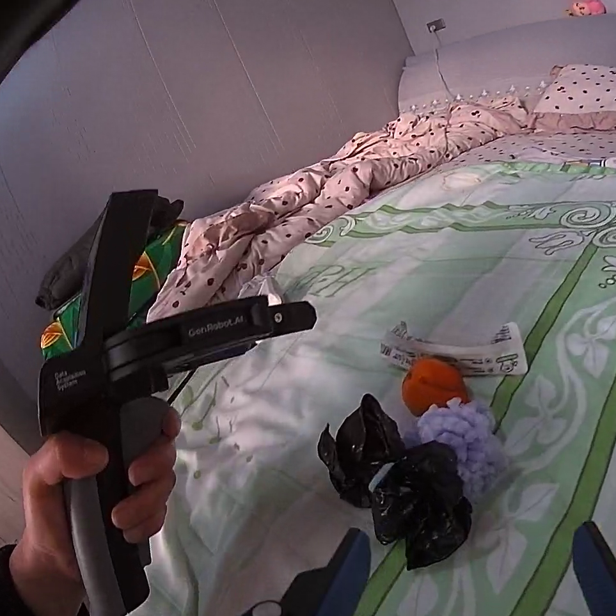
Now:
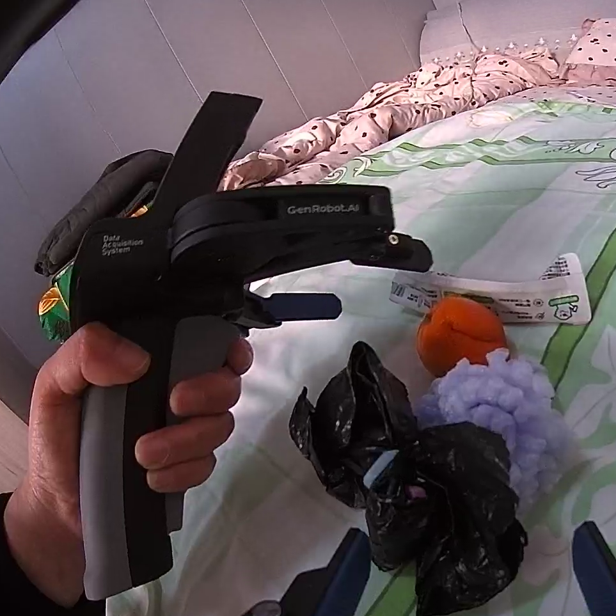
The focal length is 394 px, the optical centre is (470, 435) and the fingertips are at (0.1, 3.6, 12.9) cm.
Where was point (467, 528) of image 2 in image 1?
[438, 510]
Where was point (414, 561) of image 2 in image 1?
[404, 538]
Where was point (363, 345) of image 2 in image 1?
[369, 396]
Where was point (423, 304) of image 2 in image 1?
[405, 362]
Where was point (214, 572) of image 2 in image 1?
[250, 562]
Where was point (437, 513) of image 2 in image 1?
[418, 503]
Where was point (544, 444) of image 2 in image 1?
[484, 456]
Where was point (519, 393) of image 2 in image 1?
[467, 424]
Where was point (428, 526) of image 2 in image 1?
[414, 510]
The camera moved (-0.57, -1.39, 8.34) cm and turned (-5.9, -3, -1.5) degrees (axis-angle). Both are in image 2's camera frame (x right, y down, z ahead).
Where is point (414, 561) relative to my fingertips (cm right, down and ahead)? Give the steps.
Same point in image 1: (404, 538)
Lens distortion: small
Without the rotation = (404, 538) rotated by (5.9, 3, 1.5) degrees = (424, 494)
Parallax in y = 494 - 561 = -67 px
Pixels from centre = 494 - 435 = 59 px
Depth = (focal length × move down - pixels from centre × move ahead) / parallax = (394 × (-1.39) - 59 × 8.34) / (-67) = (-547.66 - 492.06) / (-67) = -1039.72 / (-67) = 15.5 cm
Right of the camera ≈ -2.3 cm
Down from the camera ≈ 5.2 cm
From the fingertips = (right, down, depth) - fingertips = (-2.3, 5.2, 15.5) - (0.1, 3.6, 12.9) = (-2.4, 1.6, 2.6) cm
Between the fingers? no
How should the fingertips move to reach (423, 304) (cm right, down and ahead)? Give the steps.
Same point in image 1: (405, 362)
Lens distortion: too large to triangulate
Depth ≈ 24.3 cm
Right of the camera ≈ -3.0 cm
Down from the camera ≈ -8.4 cm
From the fingertips = (right, down, depth) - fingertips = (-3.0, -8.4, 24.3) - (0.1, 3.6, 12.9) = (-3.1, -12.0, 11.4) cm
Between the fingers? no
